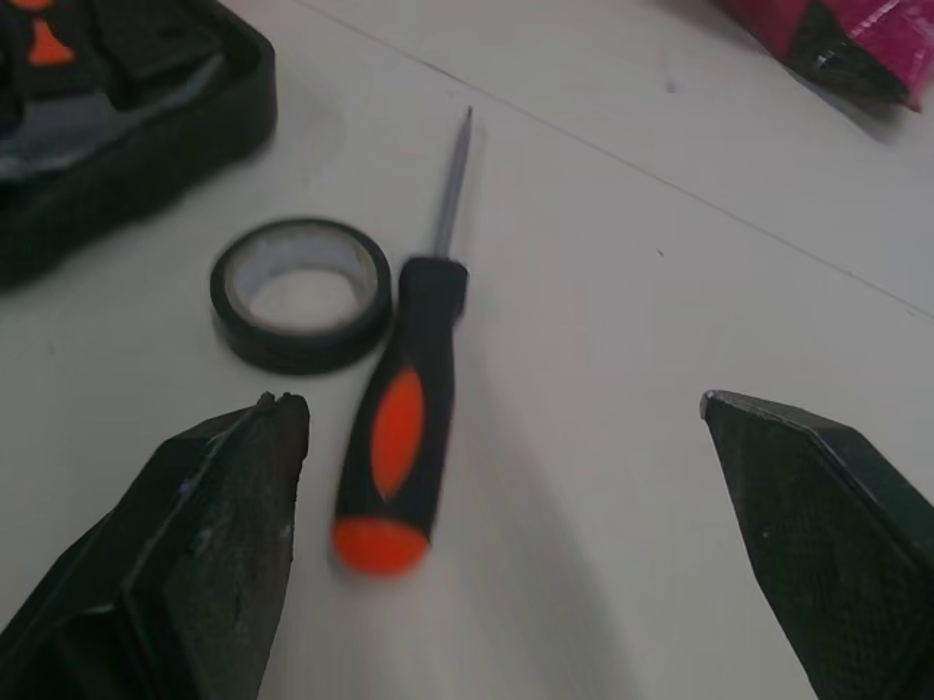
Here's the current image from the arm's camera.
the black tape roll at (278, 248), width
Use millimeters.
50 mm.
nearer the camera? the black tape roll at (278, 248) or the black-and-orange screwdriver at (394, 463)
The black-and-orange screwdriver.
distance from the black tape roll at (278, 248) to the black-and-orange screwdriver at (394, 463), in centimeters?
8.4 cm.
